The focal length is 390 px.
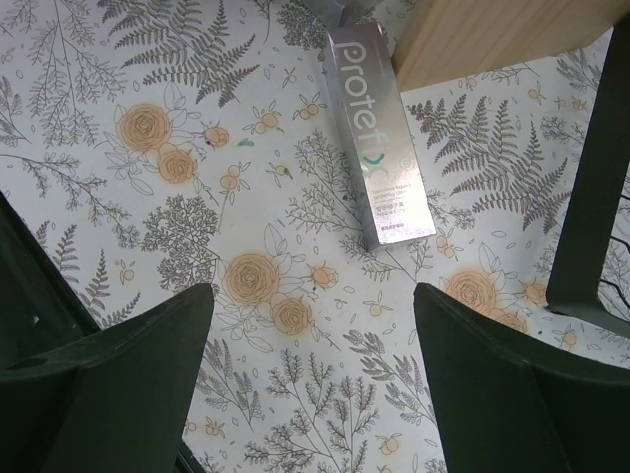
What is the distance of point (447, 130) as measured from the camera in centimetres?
33.1

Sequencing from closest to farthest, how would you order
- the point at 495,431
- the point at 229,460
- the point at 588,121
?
the point at 495,431
the point at 229,460
the point at 588,121

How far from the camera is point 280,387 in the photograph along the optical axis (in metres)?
0.287

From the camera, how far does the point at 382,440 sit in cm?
28.6

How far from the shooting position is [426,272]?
0.309 metres

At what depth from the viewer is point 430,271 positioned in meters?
0.310

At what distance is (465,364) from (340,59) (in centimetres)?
25.5

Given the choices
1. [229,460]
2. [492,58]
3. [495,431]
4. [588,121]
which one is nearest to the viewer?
[495,431]

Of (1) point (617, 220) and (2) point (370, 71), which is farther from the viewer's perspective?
(1) point (617, 220)

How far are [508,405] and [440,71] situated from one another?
29.9cm

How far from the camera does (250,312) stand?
0.294m

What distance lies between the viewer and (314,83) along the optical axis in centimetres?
32.8

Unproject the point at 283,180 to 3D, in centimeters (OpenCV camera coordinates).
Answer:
(-2.5, -4.4, 31.2)

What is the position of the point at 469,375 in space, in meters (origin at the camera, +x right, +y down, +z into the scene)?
(0.038, 0.034, 0.095)

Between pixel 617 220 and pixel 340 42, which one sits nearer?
pixel 340 42

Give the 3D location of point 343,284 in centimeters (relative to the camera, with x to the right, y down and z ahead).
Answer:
(2.2, 3.7, 30.3)

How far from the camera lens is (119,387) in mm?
80

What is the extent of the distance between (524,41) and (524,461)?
0.331m

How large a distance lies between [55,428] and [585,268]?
29.7 centimetres

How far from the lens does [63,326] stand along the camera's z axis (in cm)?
28.3

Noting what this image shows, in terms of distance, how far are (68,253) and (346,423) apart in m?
0.242

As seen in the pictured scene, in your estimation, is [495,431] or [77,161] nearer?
[495,431]

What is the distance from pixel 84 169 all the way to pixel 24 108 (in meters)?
0.069
